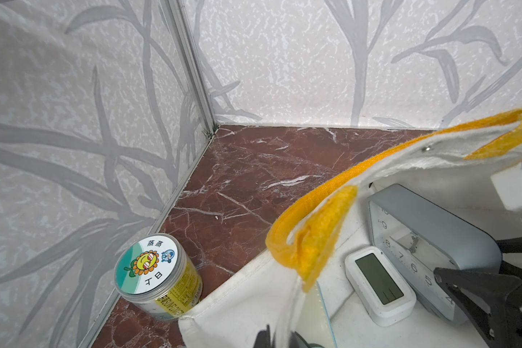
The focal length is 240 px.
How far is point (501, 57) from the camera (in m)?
0.470
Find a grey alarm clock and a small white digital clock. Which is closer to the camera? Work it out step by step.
Grey alarm clock: pixel (432, 232), depth ≈ 23.8 cm
Small white digital clock: pixel (378, 280), depth ≈ 30.5 cm
Depths: 23.8 < 30.5
Closer: grey alarm clock
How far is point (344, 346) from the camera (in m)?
0.283
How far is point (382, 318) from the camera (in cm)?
28.1
